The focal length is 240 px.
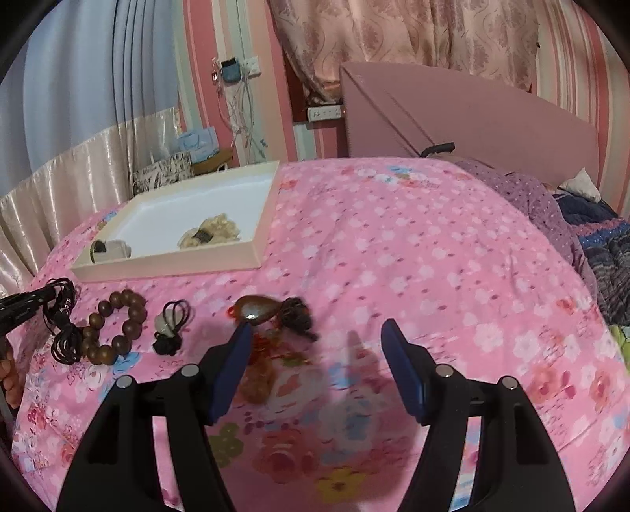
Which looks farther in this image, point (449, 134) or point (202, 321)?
point (449, 134)

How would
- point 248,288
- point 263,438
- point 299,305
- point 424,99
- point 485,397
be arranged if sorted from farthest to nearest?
point 424,99 > point 248,288 > point 299,305 > point 263,438 > point 485,397

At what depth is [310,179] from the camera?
1.261 feet

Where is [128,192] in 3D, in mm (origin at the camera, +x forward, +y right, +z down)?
(628, -643, -229)

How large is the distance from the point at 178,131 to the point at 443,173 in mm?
1205

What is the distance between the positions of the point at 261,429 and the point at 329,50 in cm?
117.5

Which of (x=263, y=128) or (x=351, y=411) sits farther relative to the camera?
(x=263, y=128)

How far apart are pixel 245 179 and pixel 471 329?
408 millimetres

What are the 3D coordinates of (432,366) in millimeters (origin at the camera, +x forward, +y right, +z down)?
(75, 43, 39)

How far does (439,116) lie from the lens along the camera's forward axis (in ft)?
2.679

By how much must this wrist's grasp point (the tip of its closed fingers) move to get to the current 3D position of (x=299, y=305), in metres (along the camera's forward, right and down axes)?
(0.042, -0.012, -0.003)

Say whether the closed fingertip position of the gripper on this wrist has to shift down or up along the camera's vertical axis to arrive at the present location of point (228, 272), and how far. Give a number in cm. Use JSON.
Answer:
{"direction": "up", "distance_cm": 2.2}

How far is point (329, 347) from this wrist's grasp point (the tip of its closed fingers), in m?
0.036

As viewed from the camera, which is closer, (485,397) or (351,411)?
(485,397)

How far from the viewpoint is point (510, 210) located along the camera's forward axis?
0.266 meters

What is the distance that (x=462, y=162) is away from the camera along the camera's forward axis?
2.421 ft

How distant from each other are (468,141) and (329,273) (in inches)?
42.65

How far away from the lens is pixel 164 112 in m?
0.862

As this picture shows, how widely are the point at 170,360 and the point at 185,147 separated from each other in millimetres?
1106

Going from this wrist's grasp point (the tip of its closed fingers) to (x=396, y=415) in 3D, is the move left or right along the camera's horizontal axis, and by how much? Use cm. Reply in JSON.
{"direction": "right", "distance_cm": 4.5}

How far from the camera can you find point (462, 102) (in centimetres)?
77.1

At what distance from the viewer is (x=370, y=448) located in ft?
0.327

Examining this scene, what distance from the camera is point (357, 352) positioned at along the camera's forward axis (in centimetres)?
14.9

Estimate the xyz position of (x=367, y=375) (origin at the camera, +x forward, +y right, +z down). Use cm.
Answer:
(13.6, 3.2, 7.3)

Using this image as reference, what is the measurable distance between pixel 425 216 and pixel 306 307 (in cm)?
18.3

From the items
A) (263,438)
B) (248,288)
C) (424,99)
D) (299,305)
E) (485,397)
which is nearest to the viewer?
(485,397)

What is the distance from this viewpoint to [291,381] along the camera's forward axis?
0.453ft
